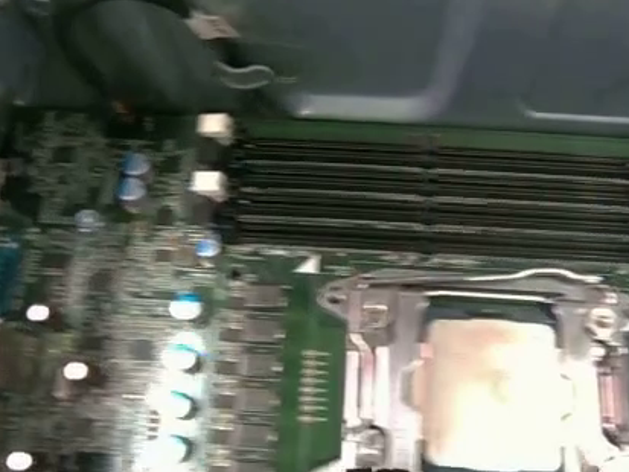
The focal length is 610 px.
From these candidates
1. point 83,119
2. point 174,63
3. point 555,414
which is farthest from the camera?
point 83,119

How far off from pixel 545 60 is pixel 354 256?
3.23 inches

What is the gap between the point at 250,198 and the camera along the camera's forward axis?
7.79 inches

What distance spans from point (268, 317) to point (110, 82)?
0.091 m

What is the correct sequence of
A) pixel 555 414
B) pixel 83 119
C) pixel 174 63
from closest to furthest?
1. pixel 555 414
2. pixel 174 63
3. pixel 83 119

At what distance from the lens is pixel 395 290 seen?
0.612 ft

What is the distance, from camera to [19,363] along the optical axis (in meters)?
0.179

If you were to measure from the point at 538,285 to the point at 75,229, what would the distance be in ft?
0.492

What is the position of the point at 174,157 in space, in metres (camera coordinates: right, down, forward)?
(-0.047, -0.026, 0.209)

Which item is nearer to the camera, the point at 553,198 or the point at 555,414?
the point at 555,414

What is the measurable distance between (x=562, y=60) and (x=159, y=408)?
6.19 inches

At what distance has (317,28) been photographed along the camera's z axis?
0.175m

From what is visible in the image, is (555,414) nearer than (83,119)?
Yes

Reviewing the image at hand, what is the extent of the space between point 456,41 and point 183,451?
14.2cm

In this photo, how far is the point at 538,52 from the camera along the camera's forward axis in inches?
6.84

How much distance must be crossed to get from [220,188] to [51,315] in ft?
0.214

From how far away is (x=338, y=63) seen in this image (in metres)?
0.190

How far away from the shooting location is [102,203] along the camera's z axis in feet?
0.668

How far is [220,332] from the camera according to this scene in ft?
0.616

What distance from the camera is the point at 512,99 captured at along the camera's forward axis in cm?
19.6

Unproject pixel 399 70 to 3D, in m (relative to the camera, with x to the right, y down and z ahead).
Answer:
(0.027, -0.052, 0.191)

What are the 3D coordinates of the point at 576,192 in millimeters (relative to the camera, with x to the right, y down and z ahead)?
(87, -14, 197)

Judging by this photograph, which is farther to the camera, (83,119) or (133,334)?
(83,119)
